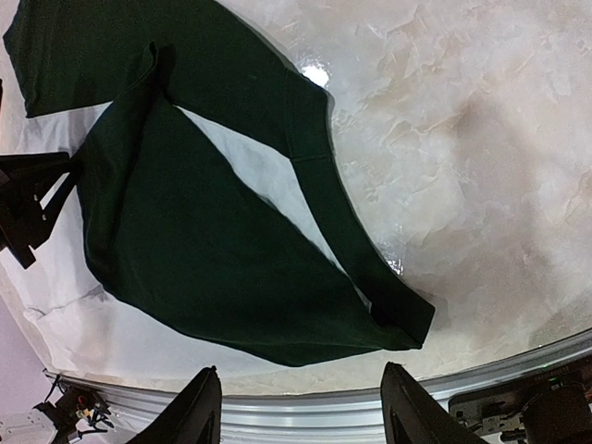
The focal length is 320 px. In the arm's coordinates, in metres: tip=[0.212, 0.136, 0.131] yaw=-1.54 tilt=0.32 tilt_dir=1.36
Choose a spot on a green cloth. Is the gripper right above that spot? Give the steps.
Green cloth: at (183, 242)
Going straight down, the gripper lands at: (355, 238)
Error right in the image ≈ -0.133 m
Error up in the image ≈ -0.016 m
Image right, in the arm's axes = (cos(yaw), sin(yaw)) = (cos(-1.54), sin(-1.54)) = (0.031, -1.000)
Image up, in the arm's axes = (-sin(yaw), cos(yaw)) = (1.000, 0.031)
Move = error right · image right + error up · image up = -0.133 · (0.031, -1.000) + (-0.016) · (1.000, 0.031) = (-0.020, 0.133) m
Target = tip + move = (0.212, 0.136) + (-0.020, 0.133) = (0.192, 0.269) m
Length of the move = √((-0.020)² + 0.133²) = 0.134 m
Lined up (within 0.02 m)? 0.134 ≥ 0.02, so no
